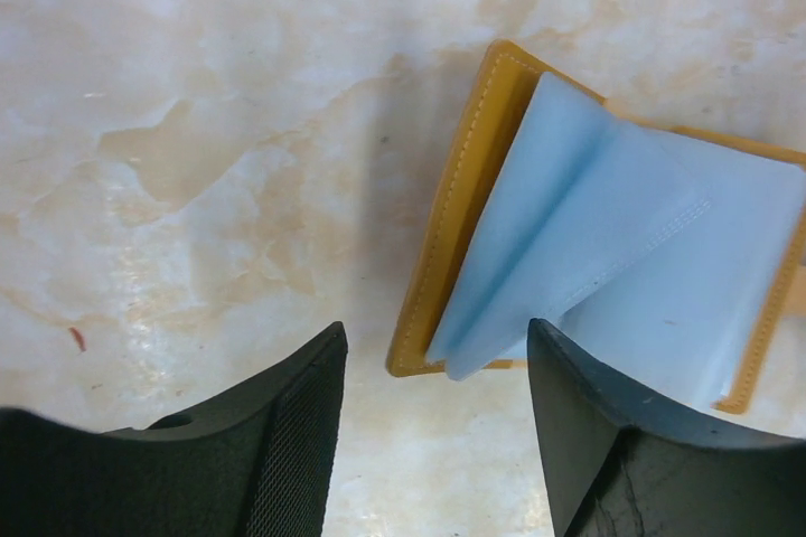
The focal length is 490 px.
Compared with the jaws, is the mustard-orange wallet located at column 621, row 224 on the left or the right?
Right
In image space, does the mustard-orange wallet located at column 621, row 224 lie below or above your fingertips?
Above
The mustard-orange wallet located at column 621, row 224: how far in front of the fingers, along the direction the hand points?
2.2 centimetres
